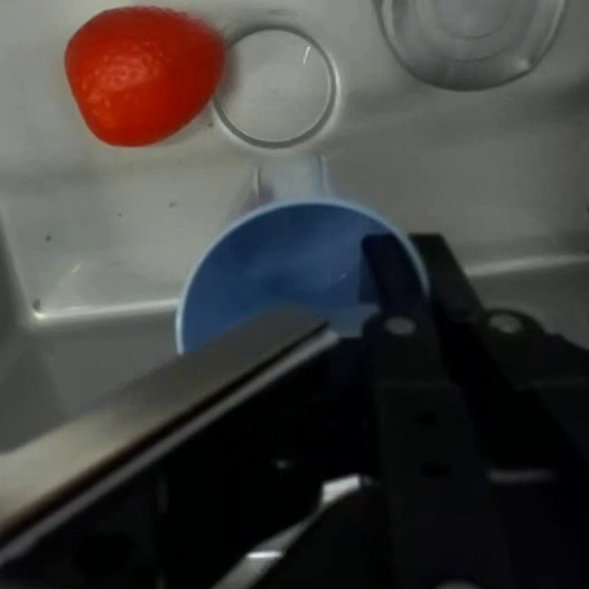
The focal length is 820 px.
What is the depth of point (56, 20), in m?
0.261
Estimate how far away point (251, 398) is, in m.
0.108
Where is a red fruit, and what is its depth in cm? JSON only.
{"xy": [145, 57], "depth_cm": 22.7}
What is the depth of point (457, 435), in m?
0.092
